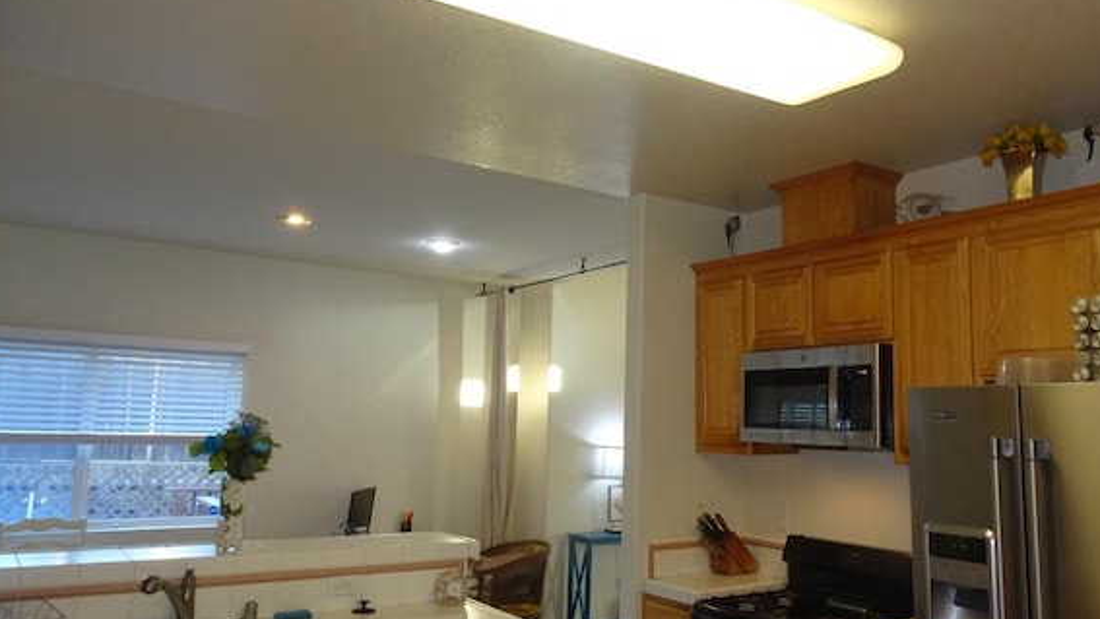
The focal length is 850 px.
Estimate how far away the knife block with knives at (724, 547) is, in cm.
377.3
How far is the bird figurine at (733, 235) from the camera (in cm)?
409.0
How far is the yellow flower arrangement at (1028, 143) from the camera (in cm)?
273.4
